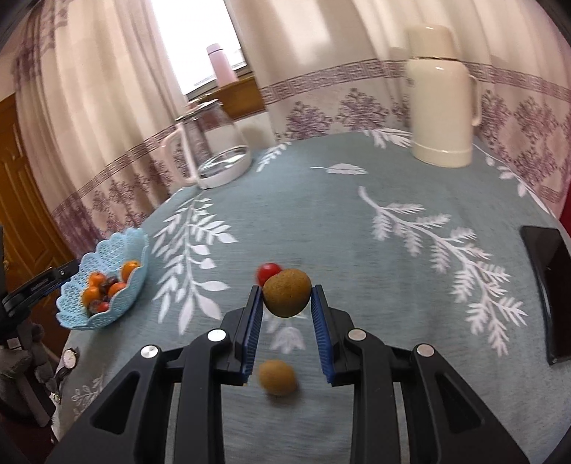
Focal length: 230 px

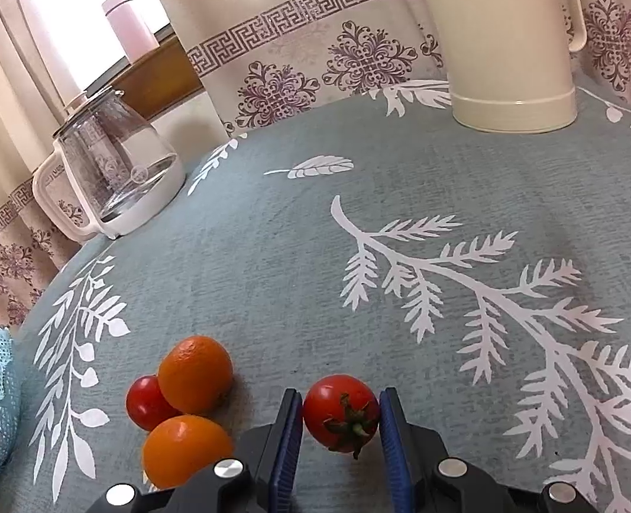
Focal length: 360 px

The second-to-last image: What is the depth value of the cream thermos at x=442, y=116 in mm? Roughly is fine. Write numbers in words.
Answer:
two hundred fifty-seven millimetres
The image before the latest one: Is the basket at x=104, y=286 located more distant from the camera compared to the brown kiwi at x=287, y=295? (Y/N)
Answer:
Y
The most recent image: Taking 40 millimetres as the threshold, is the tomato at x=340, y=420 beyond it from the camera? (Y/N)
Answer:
Y
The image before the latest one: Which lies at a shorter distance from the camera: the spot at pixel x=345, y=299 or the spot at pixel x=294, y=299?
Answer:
the spot at pixel x=294, y=299
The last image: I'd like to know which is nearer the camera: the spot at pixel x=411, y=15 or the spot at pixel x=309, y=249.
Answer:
the spot at pixel x=309, y=249
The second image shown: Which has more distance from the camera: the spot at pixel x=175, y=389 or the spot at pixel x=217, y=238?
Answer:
the spot at pixel x=217, y=238
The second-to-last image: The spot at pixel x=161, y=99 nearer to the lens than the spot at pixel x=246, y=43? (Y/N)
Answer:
N
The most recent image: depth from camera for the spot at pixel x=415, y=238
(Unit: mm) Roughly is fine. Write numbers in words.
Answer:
two hundred one millimetres
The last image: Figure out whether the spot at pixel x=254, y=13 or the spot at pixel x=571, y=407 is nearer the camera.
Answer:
the spot at pixel x=571, y=407
